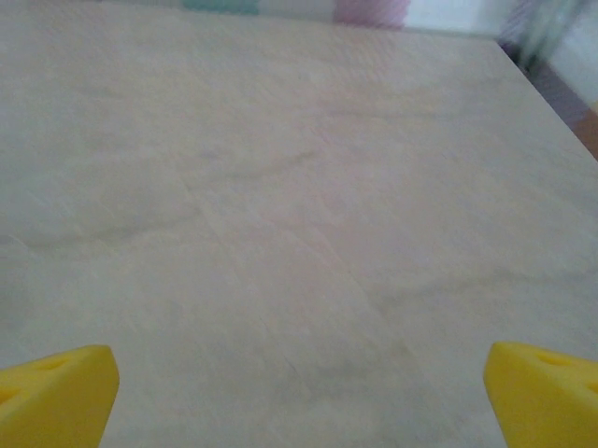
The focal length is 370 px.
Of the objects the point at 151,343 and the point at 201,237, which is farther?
the point at 201,237

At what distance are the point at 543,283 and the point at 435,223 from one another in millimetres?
70

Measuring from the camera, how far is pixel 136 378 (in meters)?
0.159

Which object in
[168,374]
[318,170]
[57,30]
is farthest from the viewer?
[57,30]

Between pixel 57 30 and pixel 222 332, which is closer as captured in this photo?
pixel 222 332

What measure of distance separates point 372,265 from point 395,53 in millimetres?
289

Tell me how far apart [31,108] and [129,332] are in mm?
207

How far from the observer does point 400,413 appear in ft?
0.526

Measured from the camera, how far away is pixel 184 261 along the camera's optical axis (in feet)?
0.655

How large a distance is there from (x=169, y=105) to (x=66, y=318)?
185mm

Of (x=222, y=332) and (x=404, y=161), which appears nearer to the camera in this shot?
(x=222, y=332)

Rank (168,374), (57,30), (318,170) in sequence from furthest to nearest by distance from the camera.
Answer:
(57,30) → (318,170) → (168,374)

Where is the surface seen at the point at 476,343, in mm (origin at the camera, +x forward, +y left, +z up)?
(186, -93, -60)

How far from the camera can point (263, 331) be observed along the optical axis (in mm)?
179

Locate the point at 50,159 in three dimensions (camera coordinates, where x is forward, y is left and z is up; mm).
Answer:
(239, 161, 44)

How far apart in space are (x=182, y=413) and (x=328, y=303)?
0.278 feet

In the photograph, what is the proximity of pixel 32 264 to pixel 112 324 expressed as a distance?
0.059m

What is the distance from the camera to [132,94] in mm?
296

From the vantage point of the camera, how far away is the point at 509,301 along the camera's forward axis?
0.673 ft

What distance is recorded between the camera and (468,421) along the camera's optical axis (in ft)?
0.529

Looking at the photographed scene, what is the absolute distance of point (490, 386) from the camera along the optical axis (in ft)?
0.312

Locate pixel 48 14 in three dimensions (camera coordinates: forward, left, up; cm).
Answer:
(37.1, 25.2, 21.5)

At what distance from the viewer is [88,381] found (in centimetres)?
8.4
